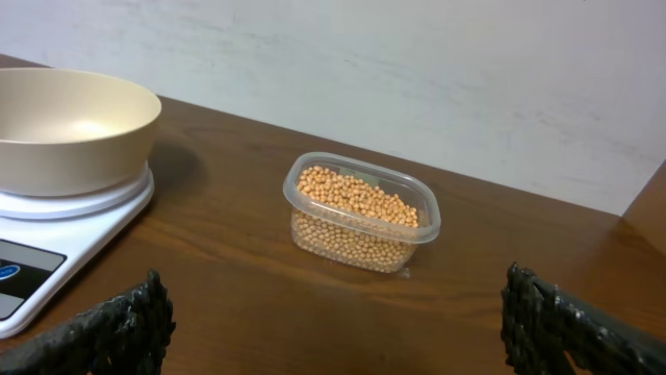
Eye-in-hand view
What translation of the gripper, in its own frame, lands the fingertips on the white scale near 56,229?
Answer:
You'd move 228 mm left, 77 mm down and 164 mm forward.
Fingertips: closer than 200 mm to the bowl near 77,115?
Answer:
No
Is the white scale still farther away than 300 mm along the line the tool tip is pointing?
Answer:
No
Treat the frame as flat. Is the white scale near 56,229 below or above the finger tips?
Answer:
In the frame, the white scale near 56,229 is above the finger tips.
